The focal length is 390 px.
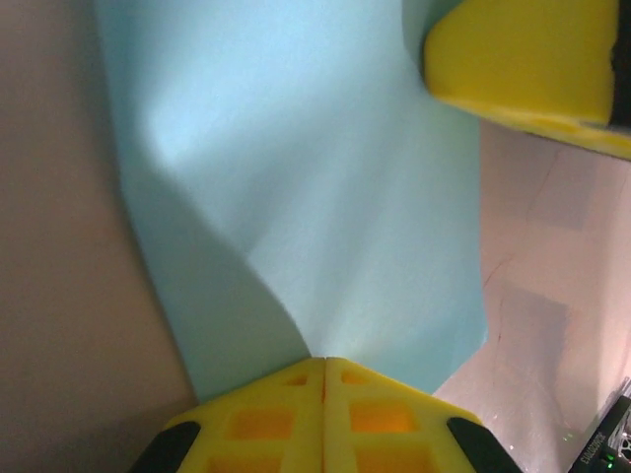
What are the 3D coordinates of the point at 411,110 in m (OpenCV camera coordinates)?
(0.023, -0.030, 0.092)

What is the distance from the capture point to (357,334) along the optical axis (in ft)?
0.326

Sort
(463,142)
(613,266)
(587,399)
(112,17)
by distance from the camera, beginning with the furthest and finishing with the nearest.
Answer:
(587,399) > (613,266) > (463,142) > (112,17)

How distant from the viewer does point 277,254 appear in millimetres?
78

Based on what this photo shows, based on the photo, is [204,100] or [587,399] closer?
[204,100]

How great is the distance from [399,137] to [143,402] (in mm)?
77

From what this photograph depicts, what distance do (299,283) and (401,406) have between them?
3.1cm

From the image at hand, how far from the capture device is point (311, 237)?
0.082 metres

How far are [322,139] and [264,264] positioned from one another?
28mm

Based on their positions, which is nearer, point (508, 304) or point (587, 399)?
point (508, 304)

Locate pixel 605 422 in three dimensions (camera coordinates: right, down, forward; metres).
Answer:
(0.270, 0.173, 0.357)

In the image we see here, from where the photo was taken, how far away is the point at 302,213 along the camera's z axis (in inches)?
3.11

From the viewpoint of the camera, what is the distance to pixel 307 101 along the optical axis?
7.4cm

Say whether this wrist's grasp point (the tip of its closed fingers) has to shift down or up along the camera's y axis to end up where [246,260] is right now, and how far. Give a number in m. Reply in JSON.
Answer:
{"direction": "up", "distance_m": 0.030}

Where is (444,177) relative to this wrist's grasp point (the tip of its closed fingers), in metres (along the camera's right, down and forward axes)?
(0.034, -0.051, 0.013)

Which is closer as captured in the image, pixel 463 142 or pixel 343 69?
pixel 343 69

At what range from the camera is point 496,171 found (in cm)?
12.5

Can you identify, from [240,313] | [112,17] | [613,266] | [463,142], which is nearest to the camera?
[112,17]

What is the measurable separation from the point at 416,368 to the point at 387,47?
0.092m

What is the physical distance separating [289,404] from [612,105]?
7.6 centimetres

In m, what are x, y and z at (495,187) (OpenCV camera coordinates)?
(0.059, -0.016, 0.126)

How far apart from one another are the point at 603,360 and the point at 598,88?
310 mm

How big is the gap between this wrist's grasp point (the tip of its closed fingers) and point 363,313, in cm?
1.9

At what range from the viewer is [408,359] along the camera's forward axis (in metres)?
0.118

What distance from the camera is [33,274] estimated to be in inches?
2.06

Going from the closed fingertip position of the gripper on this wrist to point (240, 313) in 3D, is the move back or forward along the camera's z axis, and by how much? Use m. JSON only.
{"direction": "back", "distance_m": 0.018}

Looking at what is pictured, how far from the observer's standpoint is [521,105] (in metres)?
0.074
